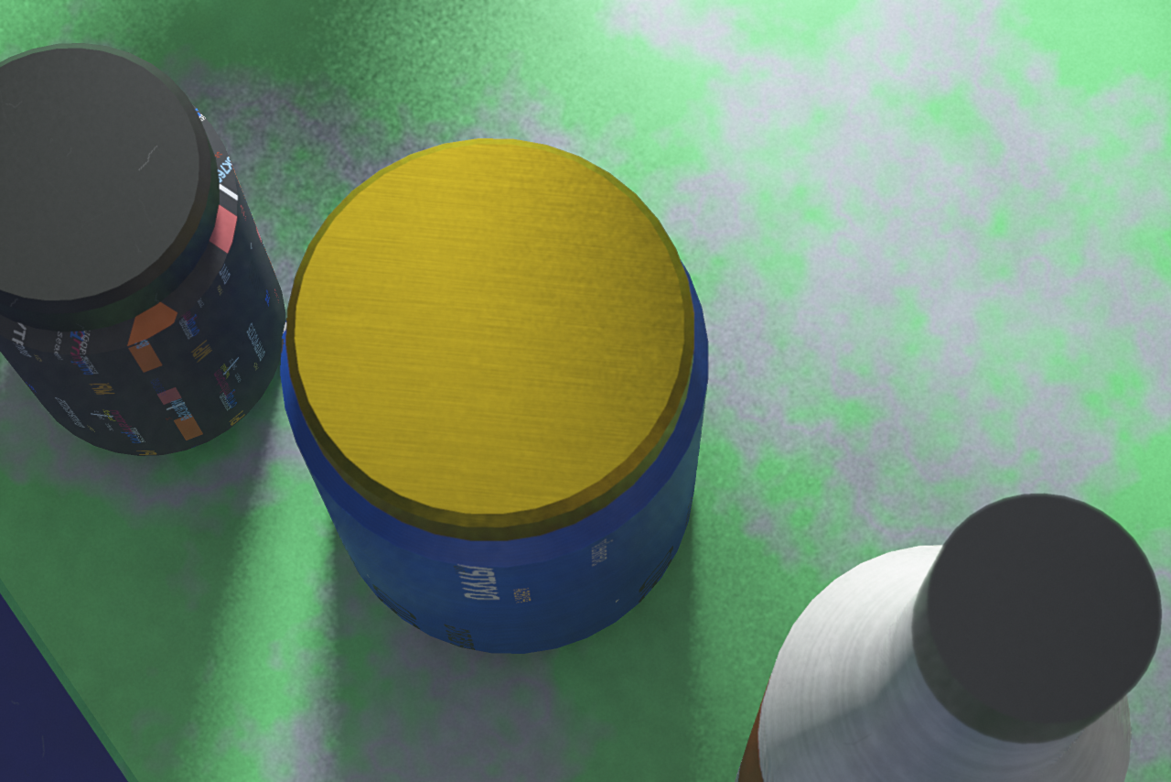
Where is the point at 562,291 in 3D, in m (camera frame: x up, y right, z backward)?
(0.018, -0.004, -0.449)

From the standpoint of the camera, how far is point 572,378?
444 millimetres

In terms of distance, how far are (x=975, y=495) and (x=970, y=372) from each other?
0.029 meters

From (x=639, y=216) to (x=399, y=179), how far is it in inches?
1.79

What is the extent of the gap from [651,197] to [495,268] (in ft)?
0.429

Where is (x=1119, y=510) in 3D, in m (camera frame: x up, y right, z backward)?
(-0.027, 0.121, -0.552)

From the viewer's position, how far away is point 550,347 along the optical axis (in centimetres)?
44.6

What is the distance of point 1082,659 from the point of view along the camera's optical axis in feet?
1.013

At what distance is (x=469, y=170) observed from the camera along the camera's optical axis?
0.456 meters

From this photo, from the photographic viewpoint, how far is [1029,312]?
0.566 metres

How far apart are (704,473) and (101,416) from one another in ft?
0.447

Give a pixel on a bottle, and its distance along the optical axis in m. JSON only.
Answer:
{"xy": [969, 657], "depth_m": 0.309}

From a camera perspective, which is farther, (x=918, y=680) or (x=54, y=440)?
(x=54, y=440)

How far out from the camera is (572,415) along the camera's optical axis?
44.2 centimetres

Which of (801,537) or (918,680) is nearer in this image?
(918,680)

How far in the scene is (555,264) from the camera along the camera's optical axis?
1.478ft

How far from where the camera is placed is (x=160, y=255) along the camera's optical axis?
0.464m

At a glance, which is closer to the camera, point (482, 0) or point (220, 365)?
point (220, 365)
